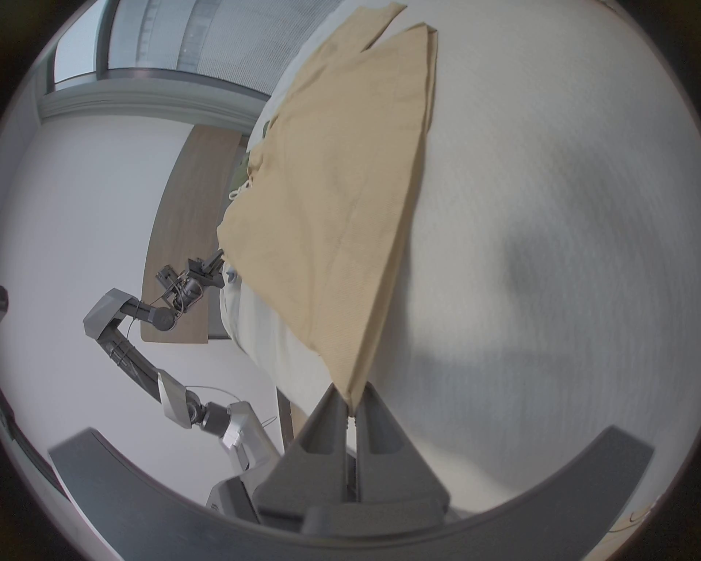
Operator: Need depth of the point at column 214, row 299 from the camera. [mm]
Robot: 921 millimetres
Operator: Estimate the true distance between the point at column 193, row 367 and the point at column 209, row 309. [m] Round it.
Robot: 0.34 metres
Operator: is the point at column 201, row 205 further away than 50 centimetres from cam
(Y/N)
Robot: Y
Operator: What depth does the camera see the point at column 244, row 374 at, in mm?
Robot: 963 millimetres
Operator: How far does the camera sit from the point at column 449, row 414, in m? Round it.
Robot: 0.06 metres
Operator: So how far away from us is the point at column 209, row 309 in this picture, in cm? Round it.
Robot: 90 centimetres
